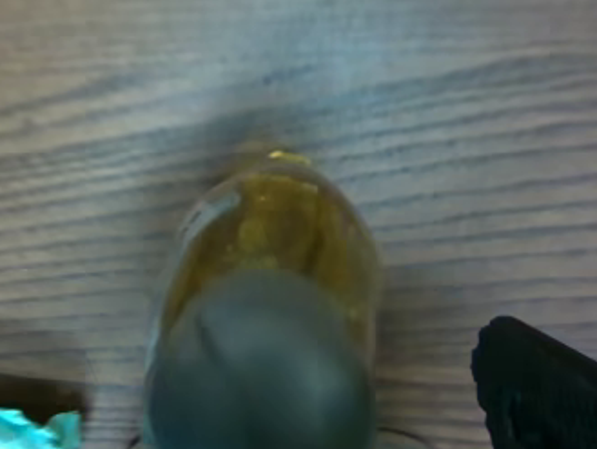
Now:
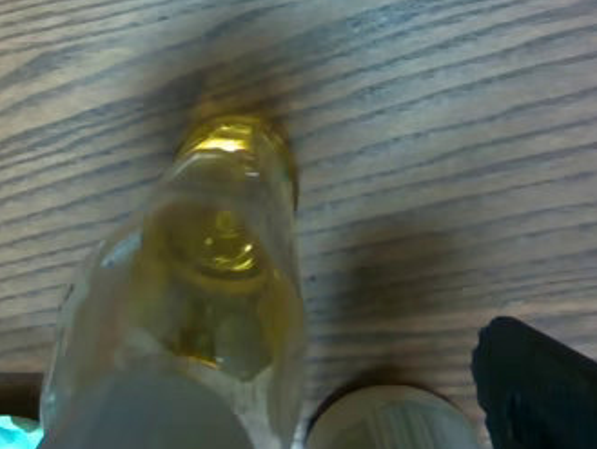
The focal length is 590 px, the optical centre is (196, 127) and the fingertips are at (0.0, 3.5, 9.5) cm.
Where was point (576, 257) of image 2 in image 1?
[569, 327]
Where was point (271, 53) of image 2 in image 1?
[315, 105]
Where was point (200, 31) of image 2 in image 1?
[255, 77]
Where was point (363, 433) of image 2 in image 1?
out of view
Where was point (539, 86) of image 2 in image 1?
[545, 166]
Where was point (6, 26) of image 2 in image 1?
[81, 47]
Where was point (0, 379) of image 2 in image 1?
[5, 380]
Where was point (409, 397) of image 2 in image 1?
[406, 443]
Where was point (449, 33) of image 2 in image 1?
[471, 110]
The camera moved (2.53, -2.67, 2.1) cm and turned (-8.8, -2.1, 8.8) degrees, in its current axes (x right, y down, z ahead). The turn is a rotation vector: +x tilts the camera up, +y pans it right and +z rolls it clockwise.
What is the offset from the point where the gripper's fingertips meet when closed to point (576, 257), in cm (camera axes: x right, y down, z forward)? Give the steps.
In image 1: (569, 327)
Lens distortion: small
With the camera's turn undone = (569, 327) rotated by (8.8, 2.1, -8.8) degrees = (607, 175)
Parallax in y = 175 - 257 = -82 px
Pixels from centre = 175 - 127 = 48 px
Depth = (focal length * move down - pixels from centre * move ahead) / parallax = (590 * (-2.67) - 48 * 2.1) / (-82) = (-1575.3 - 100.8) / (-82) = -1676.1 / (-82) = 20.4 cm
Right of the camera ≈ 13.3 cm
Down from the camera ≈ 4.5 cm
Offset = (right, down, depth) - fingertips = (13.3, 4.5, 20.4) - (0.0, 3.5, 9.5) = (13.3, 1.0, 10.9) cm
Is that point where the fingertips would close? no
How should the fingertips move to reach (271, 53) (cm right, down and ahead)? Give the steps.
In image 1: (315, 105)
Lens distortion: small
With the camera's turn undone = (315, 105) rotated by (8.8, 2.1, -8.8) degrees = (328, -8)
Parallax in y = -8 - 53 = -61 px
Pixels from centre = -8 - 127 = -135 px
Depth = (focal length * move down - pixels from centre * move ahead) / parallax = (590 * (-2.67) - (-135) * 2.1) / (-61) = (-1575.3 - (-283.5)) / (-61) = -1291.8 / (-61) = 21.2 cm
Right of the camera = (x - centre x) * depth / focal length = (271 - 196) * 21.2 / 590 = 2.7 cm
Down from the camera = (y - centre y) * depth / focal length = (53 - 127) * 21.2 / 590 = -2.7 cm
Offset = (right, down, depth) - fingertips = (2.7, -2.7, 21.2) - (0.0, 3.5, 9.5) = (2.7, -6.2, 11.7) cm
Is that point where the fingertips would close? no
